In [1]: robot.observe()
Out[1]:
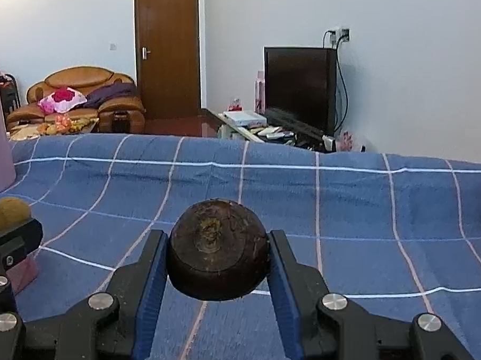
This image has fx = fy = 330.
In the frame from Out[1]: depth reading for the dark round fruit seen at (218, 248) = 4.2 inches
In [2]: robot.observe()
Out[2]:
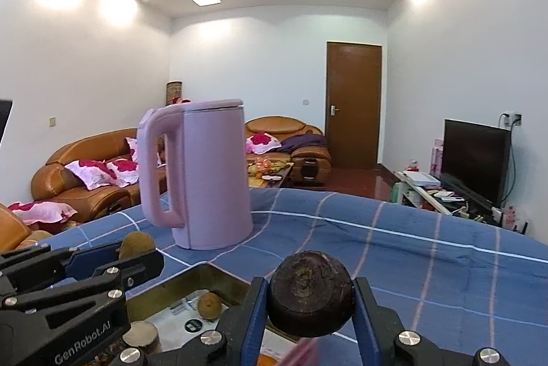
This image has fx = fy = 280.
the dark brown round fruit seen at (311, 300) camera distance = 4.1 inches
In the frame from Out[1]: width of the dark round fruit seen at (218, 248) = 1.4 inches
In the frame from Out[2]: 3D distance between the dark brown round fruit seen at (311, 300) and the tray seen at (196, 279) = 8.1 inches
